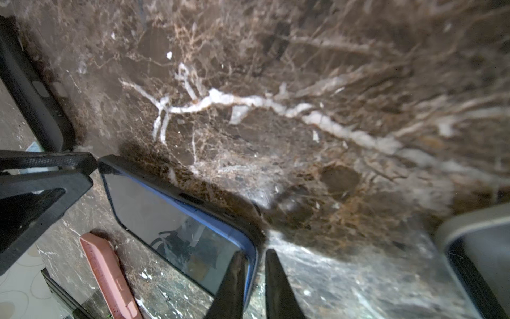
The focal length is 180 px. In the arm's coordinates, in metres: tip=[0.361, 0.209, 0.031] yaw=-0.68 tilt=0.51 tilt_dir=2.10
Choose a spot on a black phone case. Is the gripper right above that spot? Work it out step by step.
Black phone case: at (109, 162)
Spot straight below the gripper: (257, 253)
Gap right in the picture: about -0.126 m
Gap up in the picture: about 0.033 m
Picture right, in the arm's axes = (cos(yaw), sin(yaw)) = (cos(-0.68), sin(-0.68)) = (0.778, -0.629)
Picture up, in the arm's axes = (-sin(yaw), cos(yaw)) = (0.629, 0.778)
Move = gap right * picture right + gap up * picture up = -0.126 * (0.778, -0.629) + 0.033 * (0.629, 0.778) = (-0.077, 0.105) m
New position = tip + move = (0.361, 0.209) + (-0.077, 0.105) = (0.284, 0.314) m
Length of the move = sqrt((-0.077)^2 + 0.105^2) = 0.130 m
Lined up (within 0.02 m)? 0.130 >= 0.02, so no
